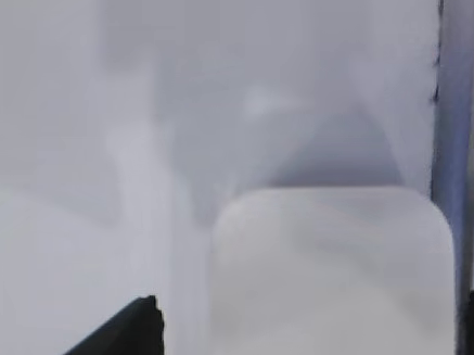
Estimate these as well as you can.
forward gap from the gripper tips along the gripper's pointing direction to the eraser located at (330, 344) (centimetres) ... 1.4
